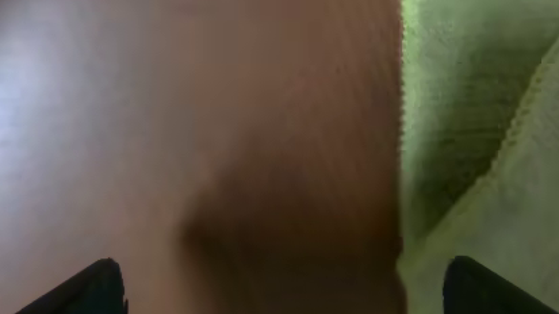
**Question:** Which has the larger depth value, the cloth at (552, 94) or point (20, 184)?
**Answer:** The cloth at (552, 94).

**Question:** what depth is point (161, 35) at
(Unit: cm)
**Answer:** 10.5 cm.

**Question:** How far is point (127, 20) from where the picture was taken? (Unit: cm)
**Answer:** 10.3 cm.

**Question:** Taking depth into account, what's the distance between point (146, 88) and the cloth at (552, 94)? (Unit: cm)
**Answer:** 11.4 cm.

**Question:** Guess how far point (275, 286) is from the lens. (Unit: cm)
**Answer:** 12.4 cm.

